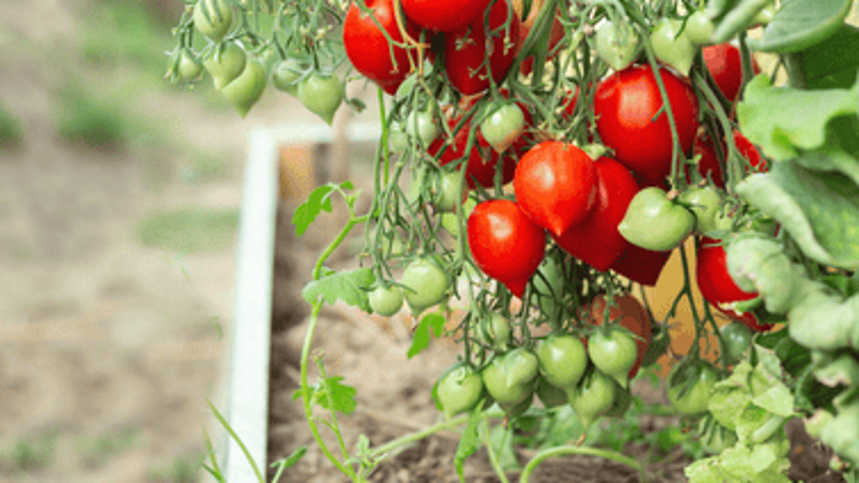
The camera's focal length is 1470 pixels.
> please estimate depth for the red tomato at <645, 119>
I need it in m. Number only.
0.551
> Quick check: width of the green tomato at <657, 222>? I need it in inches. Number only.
0.9
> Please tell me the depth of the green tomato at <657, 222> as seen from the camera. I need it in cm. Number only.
53.4
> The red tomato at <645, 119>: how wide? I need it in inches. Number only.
1.5
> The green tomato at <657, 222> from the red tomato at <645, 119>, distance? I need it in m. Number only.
0.041
